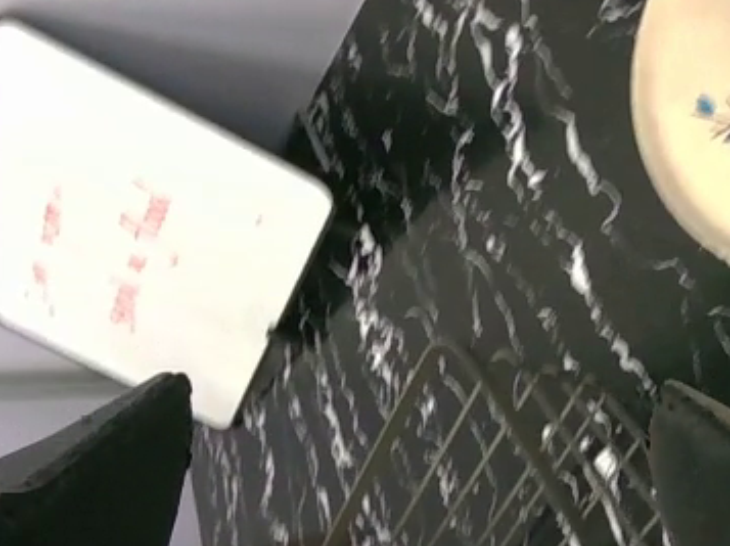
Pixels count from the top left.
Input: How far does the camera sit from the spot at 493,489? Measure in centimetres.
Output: I'd say 50.9 centimetres.
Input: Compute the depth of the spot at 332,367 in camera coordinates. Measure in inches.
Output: Roughly 28.0 inches.
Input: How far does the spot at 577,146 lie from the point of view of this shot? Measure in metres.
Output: It's 0.457 metres away.
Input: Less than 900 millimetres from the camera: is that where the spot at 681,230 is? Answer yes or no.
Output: yes
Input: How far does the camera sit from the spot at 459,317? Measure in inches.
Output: Approximately 21.7 inches.
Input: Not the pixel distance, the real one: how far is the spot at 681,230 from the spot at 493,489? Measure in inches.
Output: Around 8.4 inches, point to point.
